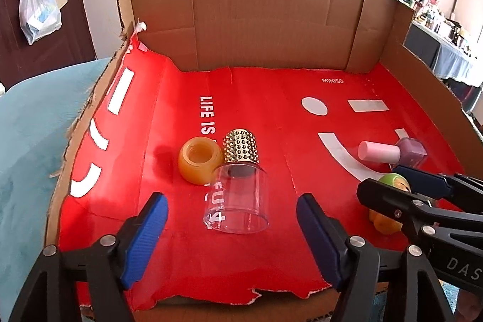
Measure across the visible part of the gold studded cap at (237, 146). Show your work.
Physical size ≈ 2.5 cm
Edge pixels: (223, 146), (256, 146)
Size in the image = 256 − 223 = 33 px
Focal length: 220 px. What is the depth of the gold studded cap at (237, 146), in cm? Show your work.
Depth = focal length × physical size ÷ size in the image = 220 × 2.5 ÷ 33 = 16.7 cm
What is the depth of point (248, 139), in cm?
16.5
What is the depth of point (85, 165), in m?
0.116
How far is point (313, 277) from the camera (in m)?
0.114
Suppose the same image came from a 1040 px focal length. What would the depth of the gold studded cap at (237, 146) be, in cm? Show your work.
Depth = focal length × physical size ÷ size in the image = 1040 × 2.5 ÷ 33 = 78.8 cm
